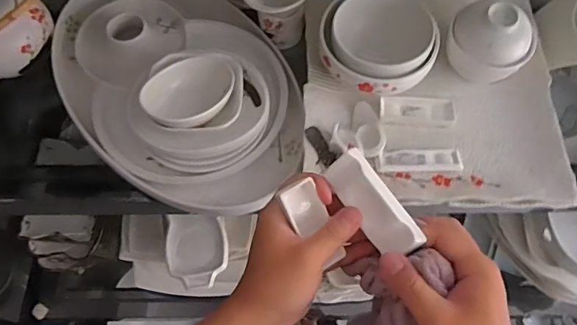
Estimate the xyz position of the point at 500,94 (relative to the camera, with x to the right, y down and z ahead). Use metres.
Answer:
(0.287, -0.092, 0.664)

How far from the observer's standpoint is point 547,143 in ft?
2.045

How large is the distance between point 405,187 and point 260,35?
1.038 feet

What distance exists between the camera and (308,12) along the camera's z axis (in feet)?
2.339

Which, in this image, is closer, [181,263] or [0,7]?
[0,7]

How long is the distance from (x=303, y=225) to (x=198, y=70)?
293mm

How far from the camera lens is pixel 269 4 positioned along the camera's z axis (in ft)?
2.242

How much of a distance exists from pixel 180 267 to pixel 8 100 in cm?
37.7

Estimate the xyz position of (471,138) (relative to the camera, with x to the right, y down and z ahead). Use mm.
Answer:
(240, -32, 642)

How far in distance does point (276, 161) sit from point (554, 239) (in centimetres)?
46.2

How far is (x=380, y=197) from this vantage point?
39.3cm

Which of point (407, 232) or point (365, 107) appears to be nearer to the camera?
point (407, 232)

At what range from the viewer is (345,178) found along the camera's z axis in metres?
0.410

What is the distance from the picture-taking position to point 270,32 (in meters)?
0.720

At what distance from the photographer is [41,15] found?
711mm

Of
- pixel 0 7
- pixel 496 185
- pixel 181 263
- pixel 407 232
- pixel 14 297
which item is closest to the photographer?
pixel 407 232

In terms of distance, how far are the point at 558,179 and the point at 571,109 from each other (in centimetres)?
48.5

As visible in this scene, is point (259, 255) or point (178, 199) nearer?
point (259, 255)

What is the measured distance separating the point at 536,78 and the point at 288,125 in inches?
13.41

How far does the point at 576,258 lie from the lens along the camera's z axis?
751mm

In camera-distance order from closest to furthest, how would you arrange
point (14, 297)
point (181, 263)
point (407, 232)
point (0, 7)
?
point (407, 232) → point (0, 7) → point (181, 263) → point (14, 297)

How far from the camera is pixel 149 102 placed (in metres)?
0.588

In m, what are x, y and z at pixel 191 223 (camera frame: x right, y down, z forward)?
(-0.167, 0.104, 0.857)
